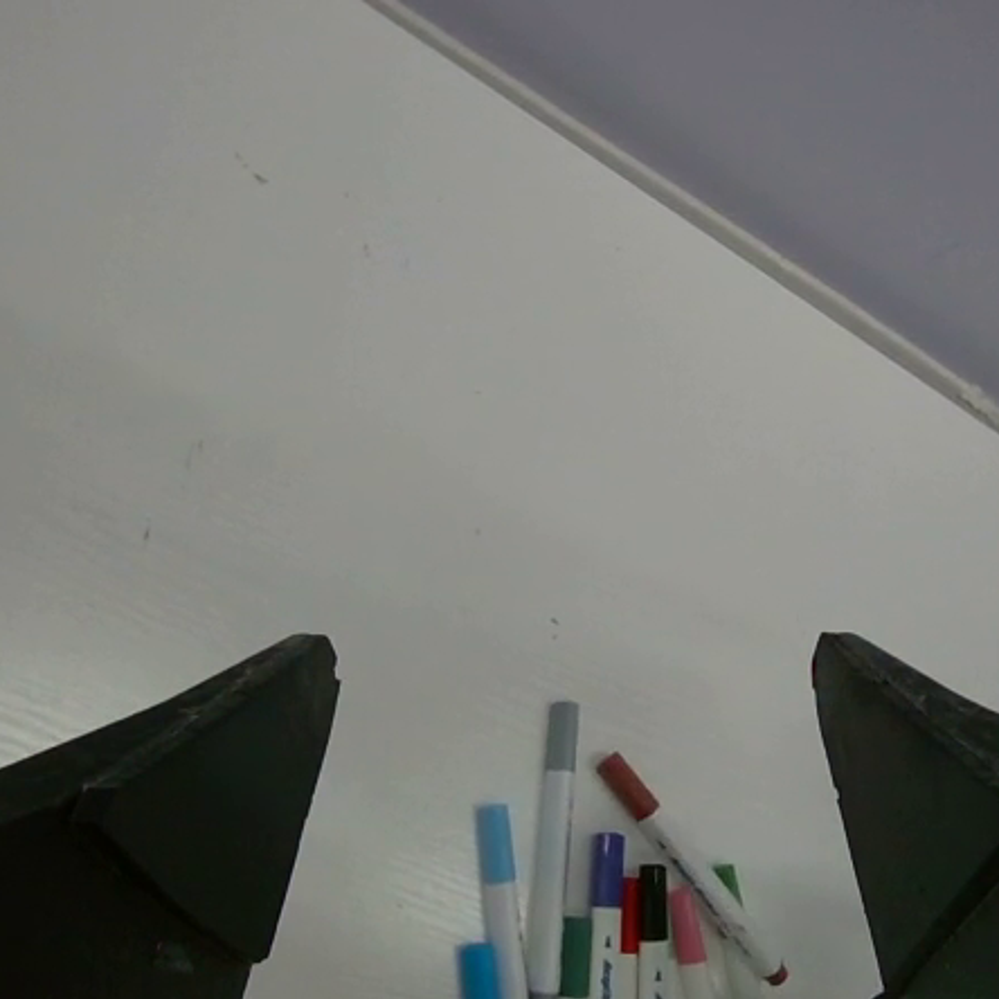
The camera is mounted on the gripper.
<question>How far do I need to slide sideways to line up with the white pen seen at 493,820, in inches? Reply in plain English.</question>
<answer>The arm's lateral step to align the jaws with the white pen seen at 493,820 is 1.6 in left.</answer>
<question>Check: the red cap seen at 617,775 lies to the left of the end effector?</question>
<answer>No.</answer>
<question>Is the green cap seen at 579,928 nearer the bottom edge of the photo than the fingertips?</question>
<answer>Yes.</answer>
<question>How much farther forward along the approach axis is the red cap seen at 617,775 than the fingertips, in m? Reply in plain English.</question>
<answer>The forward distance from the fingertips along the gripper's axis to the red cap seen at 617,775 is 0.086 m.</answer>
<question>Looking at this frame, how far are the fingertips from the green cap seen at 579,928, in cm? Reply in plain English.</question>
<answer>Straight-line range from the fingertips to the green cap seen at 579,928: 24.8 cm.</answer>
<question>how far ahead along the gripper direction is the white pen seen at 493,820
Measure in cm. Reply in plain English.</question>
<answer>For the fingertips to be even with the white pen seen at 493,820, the arm must advance 5.8 cm.</answer>
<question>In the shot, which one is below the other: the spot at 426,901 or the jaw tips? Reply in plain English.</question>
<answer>The spot at 426,901 appears below the jaw tips in the shot.</answer>
